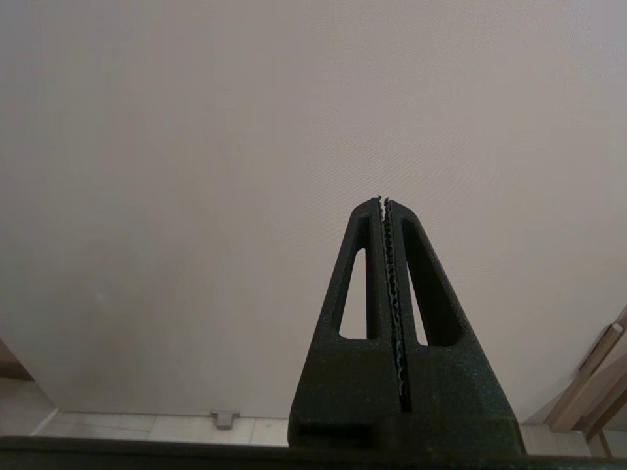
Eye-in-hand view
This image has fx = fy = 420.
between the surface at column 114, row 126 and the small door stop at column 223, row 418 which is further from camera the small door stop at column 223, row 418
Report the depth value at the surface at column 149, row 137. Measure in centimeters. about 39.0 cm
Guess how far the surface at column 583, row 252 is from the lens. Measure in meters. about 0.454 m
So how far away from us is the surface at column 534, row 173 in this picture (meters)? about 0.388 m
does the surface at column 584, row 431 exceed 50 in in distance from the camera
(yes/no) no
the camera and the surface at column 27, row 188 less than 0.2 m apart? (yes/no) no
